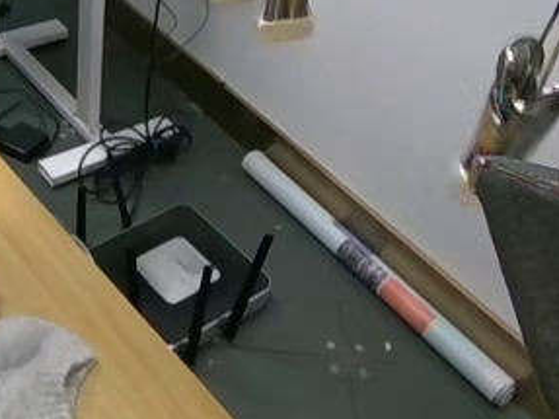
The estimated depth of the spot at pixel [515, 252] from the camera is 10cm.
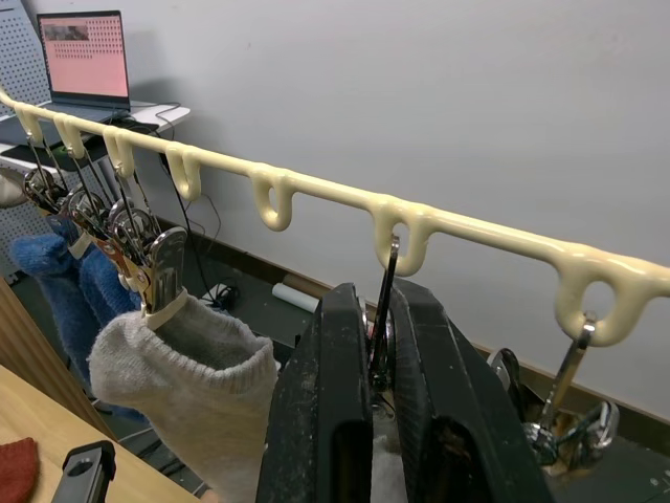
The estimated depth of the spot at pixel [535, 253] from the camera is 10cm.
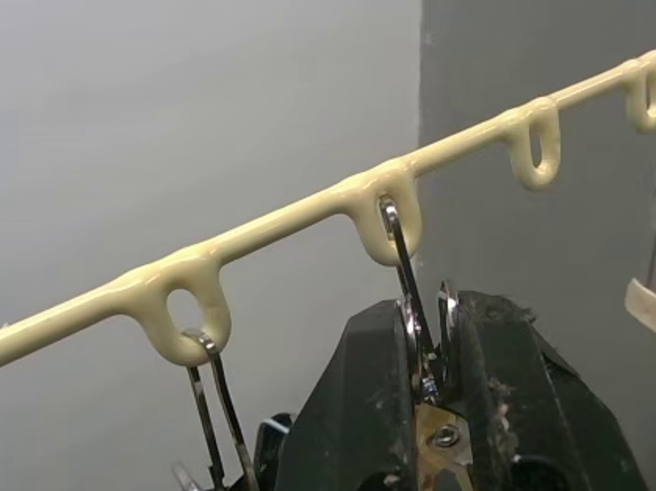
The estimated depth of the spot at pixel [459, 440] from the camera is 10cm.
